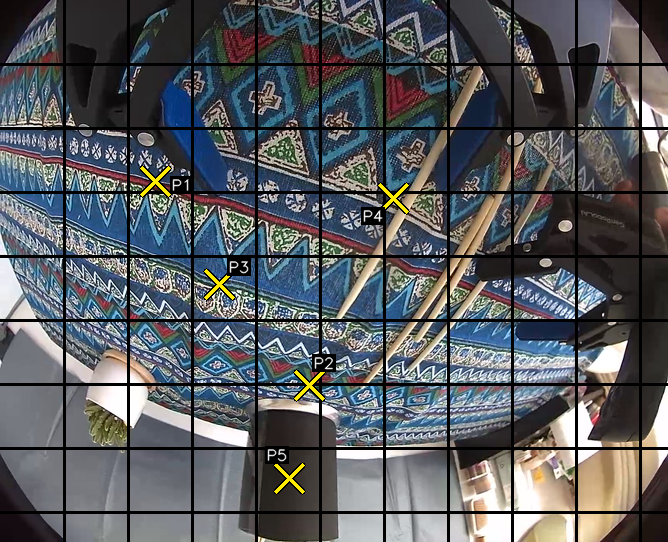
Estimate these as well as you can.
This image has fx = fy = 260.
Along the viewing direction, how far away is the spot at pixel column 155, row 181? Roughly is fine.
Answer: 109 millimeters
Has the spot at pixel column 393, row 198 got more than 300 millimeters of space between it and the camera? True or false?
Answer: false
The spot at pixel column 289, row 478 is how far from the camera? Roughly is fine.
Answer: 181 millimeters
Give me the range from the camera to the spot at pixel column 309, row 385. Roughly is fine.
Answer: 225 millimeters
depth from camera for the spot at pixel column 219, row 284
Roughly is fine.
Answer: 151 millimeters
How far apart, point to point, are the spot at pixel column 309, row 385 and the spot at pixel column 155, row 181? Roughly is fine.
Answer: 211 millimeters
